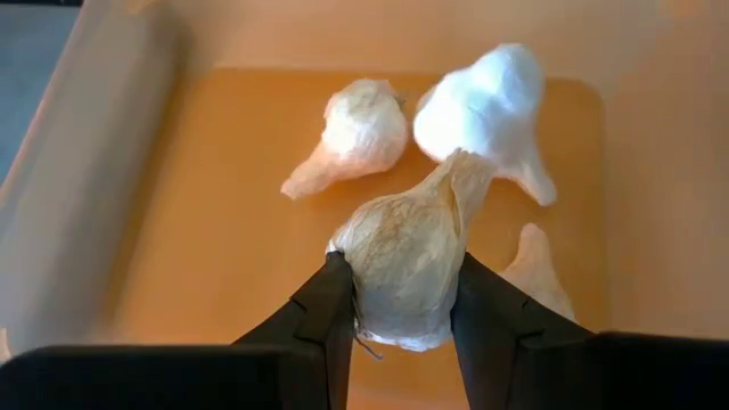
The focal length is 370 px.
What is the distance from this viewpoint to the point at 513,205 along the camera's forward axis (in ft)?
0.565

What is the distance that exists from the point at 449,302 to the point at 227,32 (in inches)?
7.58

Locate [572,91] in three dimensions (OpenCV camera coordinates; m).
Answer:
(0.103, -0.059, 0.184)

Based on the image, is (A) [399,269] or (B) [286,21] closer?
(A) [399,269]

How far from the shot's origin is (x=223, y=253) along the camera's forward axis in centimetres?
18.6

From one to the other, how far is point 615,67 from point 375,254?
0.165 metres

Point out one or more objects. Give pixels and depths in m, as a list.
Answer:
- whitish garlic bulb (406, 262): 0.090 m

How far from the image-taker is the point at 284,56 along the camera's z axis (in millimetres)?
212

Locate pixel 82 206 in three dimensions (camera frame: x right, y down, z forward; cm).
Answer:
(-13.8, -0.1, 17.7)

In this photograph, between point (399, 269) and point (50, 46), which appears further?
point (50, 46)

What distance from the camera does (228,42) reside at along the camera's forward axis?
21.1cm

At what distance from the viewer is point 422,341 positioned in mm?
94

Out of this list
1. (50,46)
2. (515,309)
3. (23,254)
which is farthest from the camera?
(50,46)

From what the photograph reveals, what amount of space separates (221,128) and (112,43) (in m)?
0.062

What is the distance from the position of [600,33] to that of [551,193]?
7.4 cm

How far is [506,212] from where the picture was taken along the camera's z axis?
0.563 ft

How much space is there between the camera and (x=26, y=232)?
6.11 inches

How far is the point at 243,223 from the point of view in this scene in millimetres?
190
